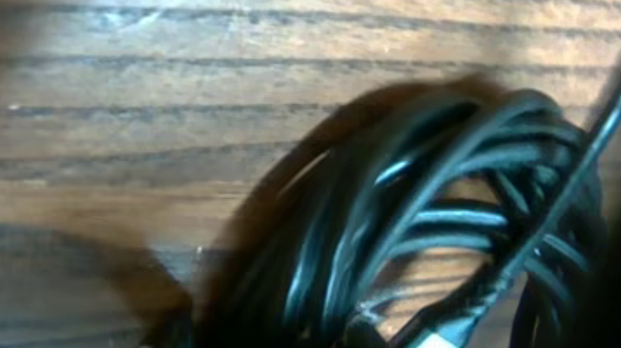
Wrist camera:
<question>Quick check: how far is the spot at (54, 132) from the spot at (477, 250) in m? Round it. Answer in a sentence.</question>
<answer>It comes to 0.09 metres.</answer>
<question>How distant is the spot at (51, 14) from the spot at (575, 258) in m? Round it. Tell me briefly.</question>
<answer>Somewhere around 0.12 metres.</answer>
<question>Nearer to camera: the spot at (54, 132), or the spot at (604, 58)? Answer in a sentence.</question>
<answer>I'd say the spot at (54, 132).</answer>
